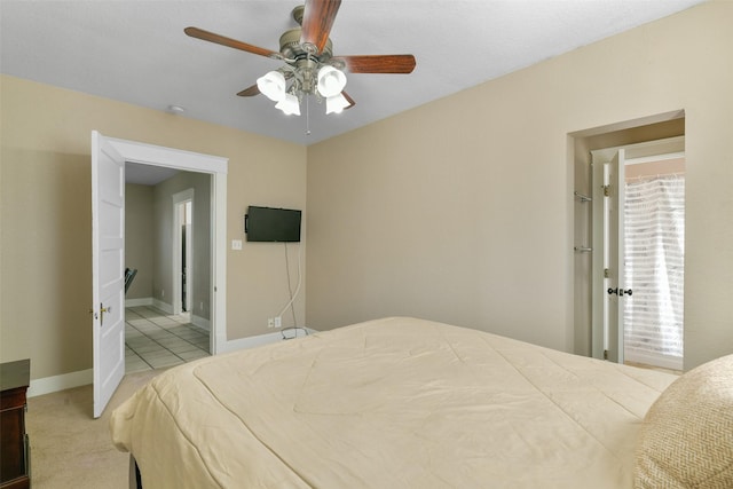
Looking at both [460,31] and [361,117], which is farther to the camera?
[361,117]

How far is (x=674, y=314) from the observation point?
3.36m

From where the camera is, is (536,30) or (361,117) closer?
(536,30)

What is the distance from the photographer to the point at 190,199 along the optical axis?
5574mm

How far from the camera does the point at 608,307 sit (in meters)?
2.84

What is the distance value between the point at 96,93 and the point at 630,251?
5317 mm

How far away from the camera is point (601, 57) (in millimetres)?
2123

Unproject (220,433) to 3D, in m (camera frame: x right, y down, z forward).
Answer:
(-0.41, 0.53, 0.97)

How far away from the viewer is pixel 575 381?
1316mm

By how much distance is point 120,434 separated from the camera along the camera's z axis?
1.40m

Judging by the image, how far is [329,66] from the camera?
170cm

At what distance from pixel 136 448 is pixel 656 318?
435 cm

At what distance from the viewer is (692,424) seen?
705mm

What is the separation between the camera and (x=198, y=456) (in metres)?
0.93

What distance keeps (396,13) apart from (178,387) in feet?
6.80

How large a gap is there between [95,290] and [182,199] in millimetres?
3733

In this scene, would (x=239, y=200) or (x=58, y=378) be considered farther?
(x=239, y=200)

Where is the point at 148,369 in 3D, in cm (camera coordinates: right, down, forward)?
(-217, 124, 344)

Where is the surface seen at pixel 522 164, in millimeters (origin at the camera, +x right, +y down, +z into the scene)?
(1126, -577, 2484)

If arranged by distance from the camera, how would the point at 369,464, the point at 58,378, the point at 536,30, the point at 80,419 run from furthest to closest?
the point at 58,378
the point at 80,419
the point at 536,30
the point at 369,464

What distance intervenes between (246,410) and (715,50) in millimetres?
2730

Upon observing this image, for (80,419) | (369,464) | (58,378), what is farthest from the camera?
(58,378)

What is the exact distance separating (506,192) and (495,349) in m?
1.30
